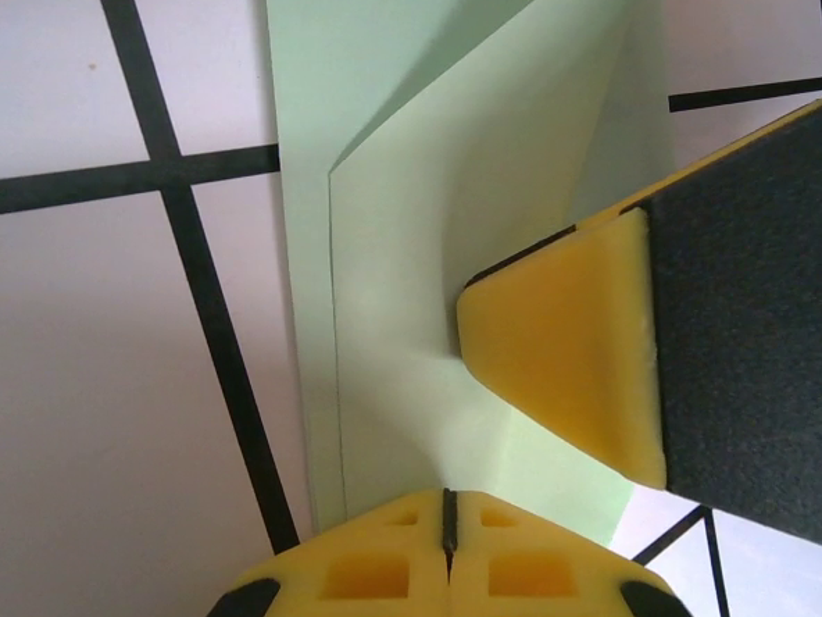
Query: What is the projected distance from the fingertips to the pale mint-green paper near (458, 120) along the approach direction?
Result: 0.034 metres.
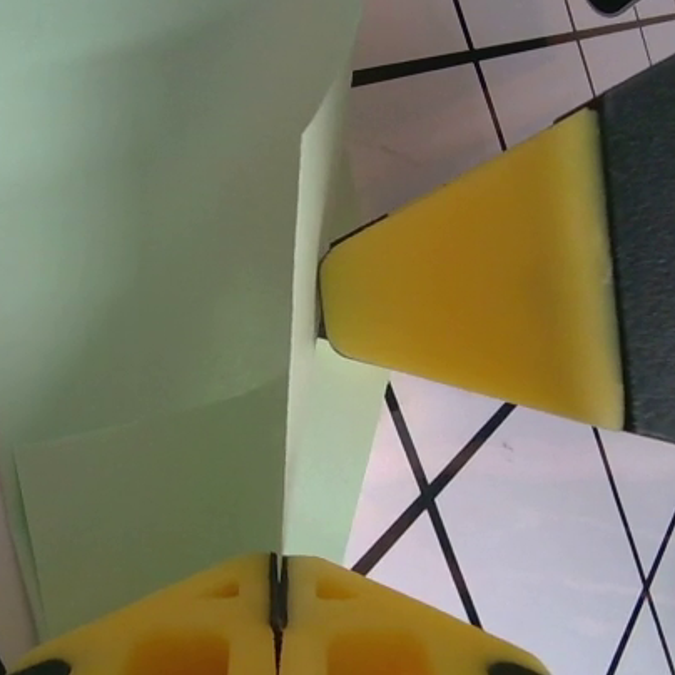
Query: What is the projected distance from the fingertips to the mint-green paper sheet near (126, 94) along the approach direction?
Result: 0.060 metres.
